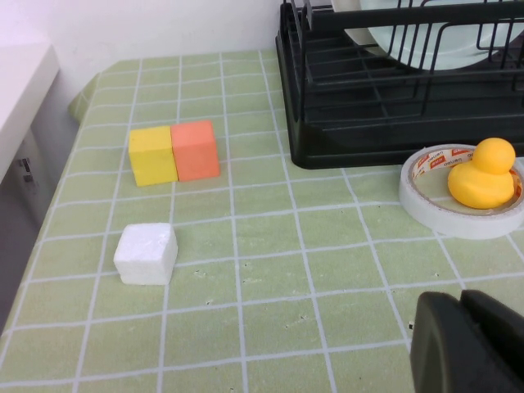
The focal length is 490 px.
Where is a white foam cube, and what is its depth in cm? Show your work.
Position in the image: (146, 255)
Edge pixels: (114, 254), (177, 254)
Apparent size = 177 - 114 = 63 px
True size ≈ 4.4 cm
Depth = focal length * true size / apparent size = 490 * 4.4 / 63 = 34.2 cm
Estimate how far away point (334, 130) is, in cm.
43.3
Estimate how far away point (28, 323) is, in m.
0.332
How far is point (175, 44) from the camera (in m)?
0.670
